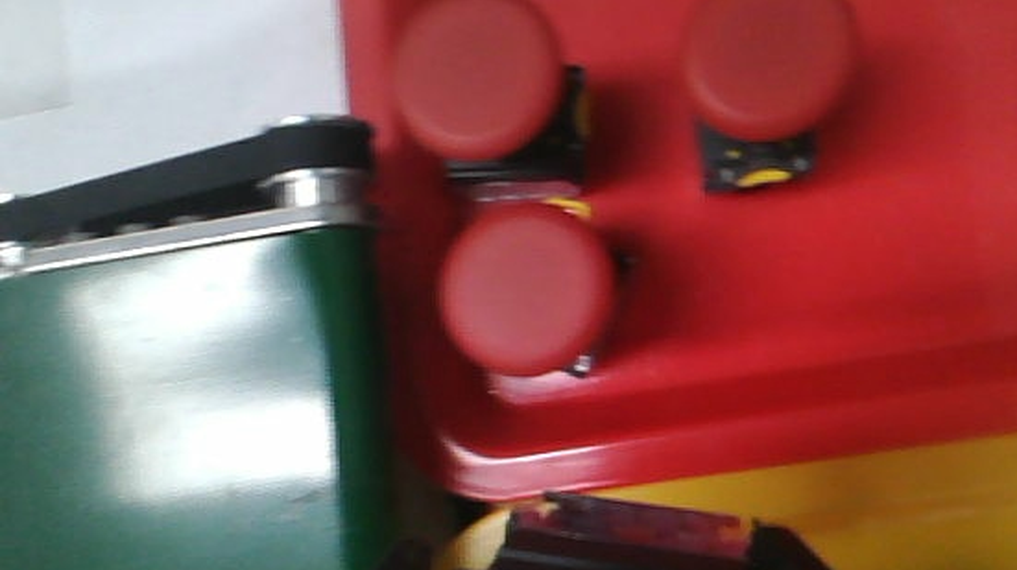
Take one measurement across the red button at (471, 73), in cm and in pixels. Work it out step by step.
Actual size ≈ 3.8 cm
Opposite edges: (394, 73), (562, 73)
Size in the image = 562 - 394 = 168 px
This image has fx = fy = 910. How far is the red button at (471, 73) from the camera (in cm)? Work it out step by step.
Distance = focal length * actual size / size in the image = 910 * 3.8 / 168 = 20.6 cm
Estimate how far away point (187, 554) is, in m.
0.210
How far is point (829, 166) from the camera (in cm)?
26.6
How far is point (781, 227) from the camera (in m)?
0.267
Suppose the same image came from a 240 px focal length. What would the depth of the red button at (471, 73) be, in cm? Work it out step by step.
Distance = focal length * actual size / size in the image = 240 * 3.8 / 168 = 5.4 cm
